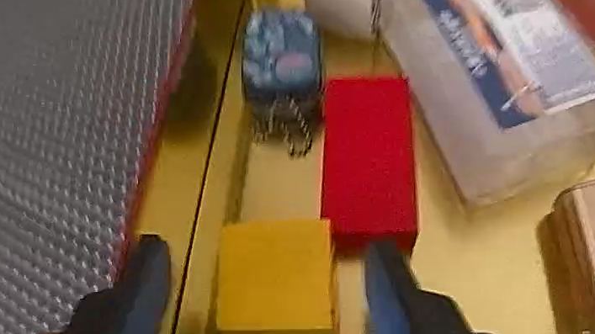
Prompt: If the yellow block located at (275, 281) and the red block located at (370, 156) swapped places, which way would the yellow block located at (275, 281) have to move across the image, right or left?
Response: Right

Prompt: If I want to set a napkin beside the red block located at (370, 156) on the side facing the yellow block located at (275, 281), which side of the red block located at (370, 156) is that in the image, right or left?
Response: Left

